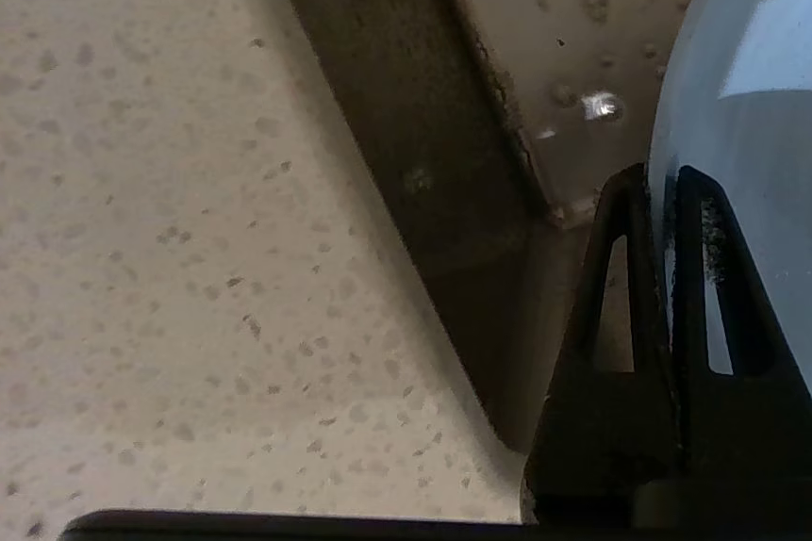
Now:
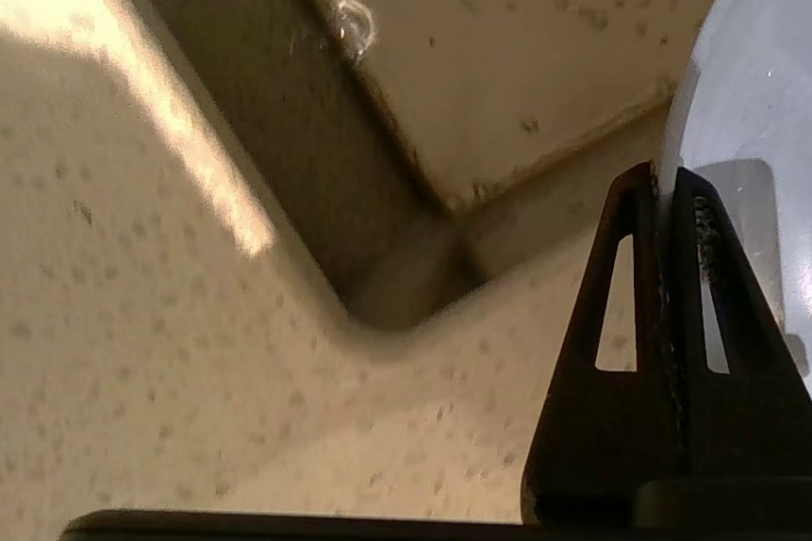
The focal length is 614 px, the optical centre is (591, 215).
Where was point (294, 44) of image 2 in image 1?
[435, 57]
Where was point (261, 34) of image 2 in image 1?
[411, 62]
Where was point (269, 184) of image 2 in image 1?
[429, 291]
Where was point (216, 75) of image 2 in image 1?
[383, 160]
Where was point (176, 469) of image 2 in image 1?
out of view
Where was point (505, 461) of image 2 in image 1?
out of view
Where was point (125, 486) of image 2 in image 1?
out of view
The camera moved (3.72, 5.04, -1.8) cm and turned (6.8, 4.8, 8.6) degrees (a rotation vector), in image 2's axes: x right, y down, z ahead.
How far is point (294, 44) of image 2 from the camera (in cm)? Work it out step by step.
Match in image 1: (435, 57)
Lens distortion: small
Corrected for the turn = (435, 57) rotated by (-6.8, -4.8, -8.6) degrees = (366, 158)
Parallax in y = 158 - 44 = 114 px
Pixels from centre = 158 - 215 = -57 px
Depth = (focal length · move down - pixels from centre · move ahead) / parallax = (614 · 5.04 - (-57) · (-1.8)) / 114 = (3094.56 - 102.6) / 114 = 2991.96 / 114 = 26.2 cm
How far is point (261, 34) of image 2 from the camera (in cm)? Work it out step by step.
Match in image 1: (411, 62)
Lens distortion: small
Corrected for the turn = (411, 62) rotated by (-6.8, -4.8, -8.6) degrees = (342, 166)
Parallax in y = 166 - 34 = 132 px
Pixels from centre = 166 - 215 = -49 px
Depth = (focal length · move down - pixels from centre · move ahead) / parallax = (614 · 5.04 - (-49) · (-1.8)) / 132 = (3094.56 - 88.2) / 132 = 3006.36 / 132 = 22.8 cm
